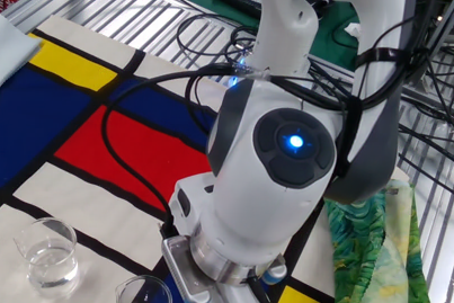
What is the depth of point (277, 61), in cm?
101.2
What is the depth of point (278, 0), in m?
0.913
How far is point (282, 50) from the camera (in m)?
0.989
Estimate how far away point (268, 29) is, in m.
0.977
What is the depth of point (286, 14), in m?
0.933
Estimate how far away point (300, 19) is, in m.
0.951
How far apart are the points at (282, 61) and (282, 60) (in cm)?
0.3
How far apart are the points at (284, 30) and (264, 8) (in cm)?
5.7
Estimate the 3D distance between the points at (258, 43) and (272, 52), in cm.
4.1
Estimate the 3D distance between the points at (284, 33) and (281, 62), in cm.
6.7
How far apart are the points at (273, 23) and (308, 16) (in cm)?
6.8
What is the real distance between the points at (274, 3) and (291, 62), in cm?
13.3
